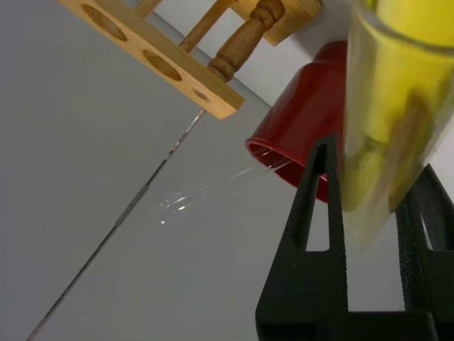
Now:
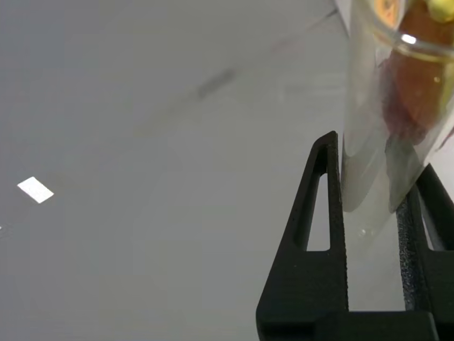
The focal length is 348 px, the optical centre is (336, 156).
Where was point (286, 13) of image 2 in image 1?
[178, 101]
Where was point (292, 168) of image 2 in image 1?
[256, 246]
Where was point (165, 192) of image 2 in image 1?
[128, 333]
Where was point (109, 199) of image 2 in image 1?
out of view
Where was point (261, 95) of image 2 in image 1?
[189, 192]
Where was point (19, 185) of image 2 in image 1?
out of view
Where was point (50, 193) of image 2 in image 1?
out of view
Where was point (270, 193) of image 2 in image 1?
[244, 281]
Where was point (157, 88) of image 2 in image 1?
[72, 237]
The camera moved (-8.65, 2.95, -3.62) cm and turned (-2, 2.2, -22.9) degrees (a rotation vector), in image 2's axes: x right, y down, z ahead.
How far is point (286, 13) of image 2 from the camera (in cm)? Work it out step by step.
In image 1: (178, 101)
Lens distortion: small
Without the rotation = (178, 101) rotated by (2, -2.2, 22.9) degrees = (198, 26)
Shift in x = 198 − 286 = -88 px
Pixels from centre = 198 − 336 = -138 px
Depth = (focal length × move right − pixels from centre × move ahead) / shift = (348 × (-8.65) − (-138) × (-3.62)) / (-88) = (-3010.2 − 499.56) / (-88) = -3509.76 / (-88) = 39.9 cm
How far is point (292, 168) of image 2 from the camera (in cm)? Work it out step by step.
In image 1: (256, 246)
Lens distortion: small
Without the rotation = (256, 246) rotated by (2, -2.2, 22.9) degrees = (216, 194)
Shift in x = 216 − 292 = -76 px
Pixels from centre = 216 − 336 = -120 px
Depth = (focal length × move right − pixels from centre × move ahead) / shift = (348 × (-8.65) − (-120) × (-3.62)) / (-76) = (-3010.2 − 434.4) / (-76) = -3444.6 / (-76) = 45.3 cm
